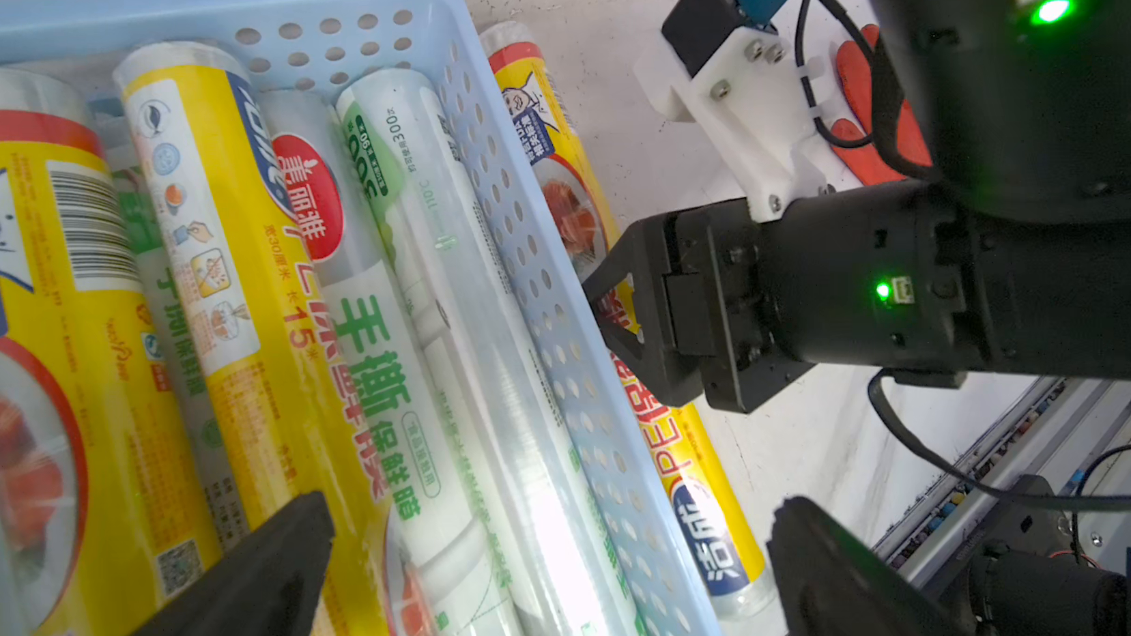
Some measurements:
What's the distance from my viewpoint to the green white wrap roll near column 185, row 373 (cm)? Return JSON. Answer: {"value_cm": 15.1}
